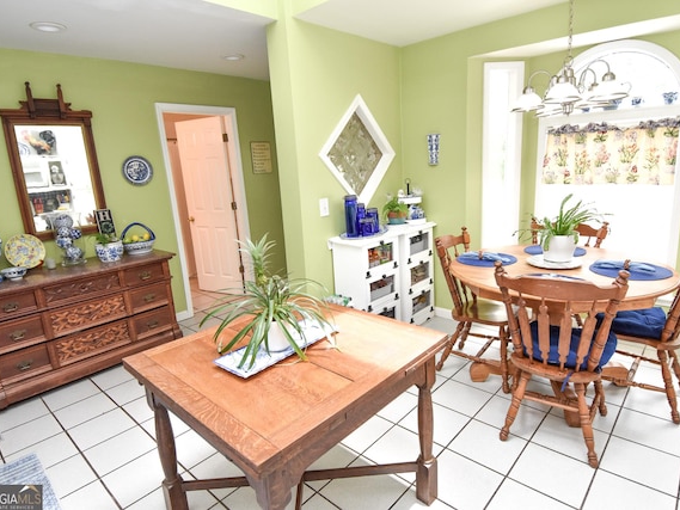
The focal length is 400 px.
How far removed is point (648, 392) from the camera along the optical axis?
2406 millimetres

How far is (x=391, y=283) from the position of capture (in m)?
3.36

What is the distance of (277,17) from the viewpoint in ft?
8.72

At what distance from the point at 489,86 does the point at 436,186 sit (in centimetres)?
93

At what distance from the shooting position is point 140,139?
3650 mm

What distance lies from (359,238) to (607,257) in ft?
5.51

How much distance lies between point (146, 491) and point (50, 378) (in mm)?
1412

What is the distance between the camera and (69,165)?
327cm

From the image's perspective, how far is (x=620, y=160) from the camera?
3.04m

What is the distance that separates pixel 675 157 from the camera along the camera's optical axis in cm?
280

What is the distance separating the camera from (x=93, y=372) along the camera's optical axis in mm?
3038

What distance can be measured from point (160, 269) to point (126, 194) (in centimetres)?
84

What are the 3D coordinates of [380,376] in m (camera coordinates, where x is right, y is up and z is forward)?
(0.14, -0.41, 1.34)

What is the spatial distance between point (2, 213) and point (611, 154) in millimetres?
4602

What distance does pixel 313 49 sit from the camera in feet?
9.28

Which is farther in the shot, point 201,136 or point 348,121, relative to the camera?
point 201,136

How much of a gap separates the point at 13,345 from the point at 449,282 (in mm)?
2895

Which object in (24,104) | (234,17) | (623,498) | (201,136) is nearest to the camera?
(623,498)

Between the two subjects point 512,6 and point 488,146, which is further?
point 488,146

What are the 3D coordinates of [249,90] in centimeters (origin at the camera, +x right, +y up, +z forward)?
(-98, 179, 438)

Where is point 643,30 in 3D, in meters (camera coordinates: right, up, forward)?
(2.07, 1.53, 2.68)

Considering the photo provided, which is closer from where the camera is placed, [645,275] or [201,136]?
[645,275]

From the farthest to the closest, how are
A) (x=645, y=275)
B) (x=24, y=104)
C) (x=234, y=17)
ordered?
(x=24, y=104) > (x=234, y=17) > (x=645, y=275)
